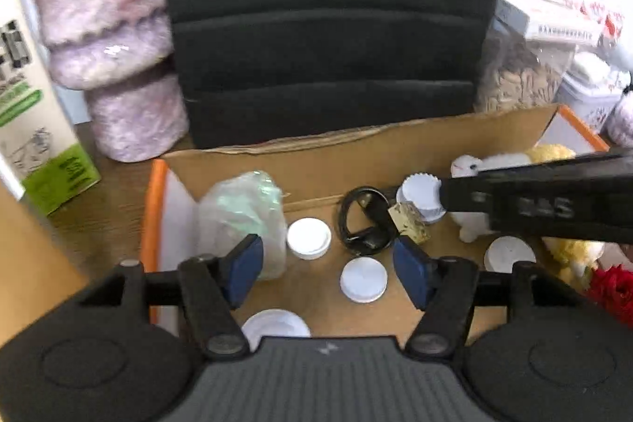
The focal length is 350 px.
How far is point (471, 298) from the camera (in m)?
0.077
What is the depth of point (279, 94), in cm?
27.2
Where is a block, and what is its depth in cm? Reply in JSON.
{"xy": [409, 219], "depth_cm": 22.6}
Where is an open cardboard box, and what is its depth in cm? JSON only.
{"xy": [329, 159], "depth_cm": 23.0}
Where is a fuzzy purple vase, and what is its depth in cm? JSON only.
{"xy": [104, 24], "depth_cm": 19.2}
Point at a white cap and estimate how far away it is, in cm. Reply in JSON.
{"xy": [364, 280], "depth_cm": 20.6}
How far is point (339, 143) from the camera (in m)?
0.222
